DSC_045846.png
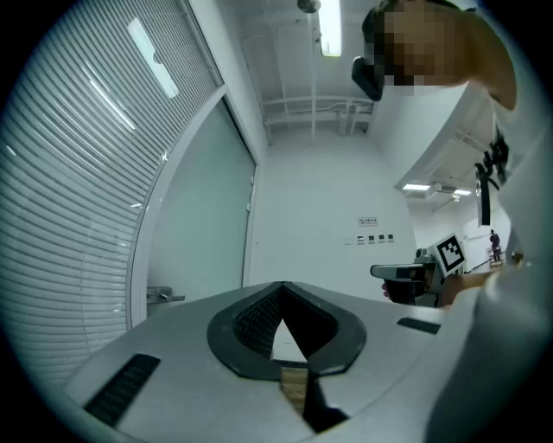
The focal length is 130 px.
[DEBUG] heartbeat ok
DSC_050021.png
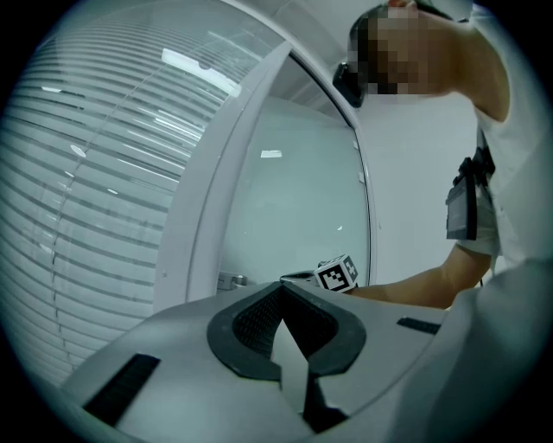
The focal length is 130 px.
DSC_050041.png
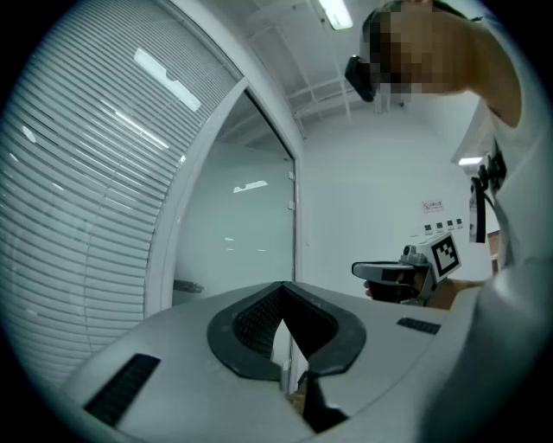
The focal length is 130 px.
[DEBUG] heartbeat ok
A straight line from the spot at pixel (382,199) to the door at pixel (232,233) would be 4.5 feet long.
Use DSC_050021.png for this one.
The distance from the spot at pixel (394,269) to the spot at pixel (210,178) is 3.8 feet.
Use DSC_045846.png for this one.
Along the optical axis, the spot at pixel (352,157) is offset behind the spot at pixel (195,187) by 3.6 feet.
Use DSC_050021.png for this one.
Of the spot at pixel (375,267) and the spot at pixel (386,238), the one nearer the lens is the spot at pixel (375,267).
